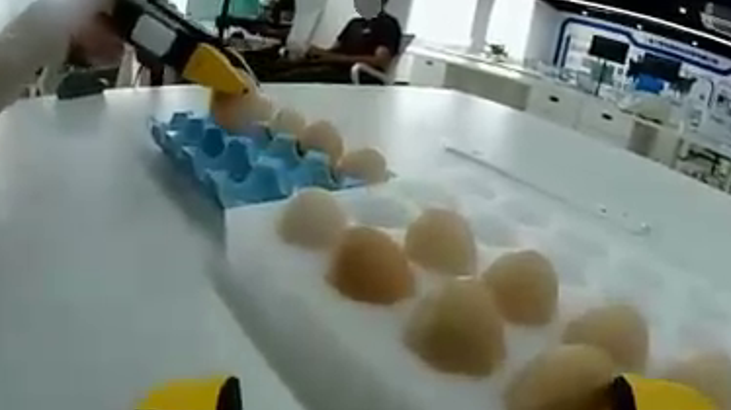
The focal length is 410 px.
Operator: From where the camera sits, is the tan egg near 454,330 farther or closer than the blue egg tray near 251,166?
Robot: closer
Operator: Does the blue egg tray near 251,166 need to be pushed right or left to be horizontally centred in the photo?
Robot: right
Operator: Direction in the image for moving the blue egg tray near 251,166 to the tan egg? Answer up or down.
Robot: down
Operator: Left or right: which way does the tan egg travel to reach the blue egg tray near 251,166 in this shot?
Robot: left
Operator: if the fingers only open to 2.1 centimeters, is the tan egg narrow enough for them?
Robot: nope
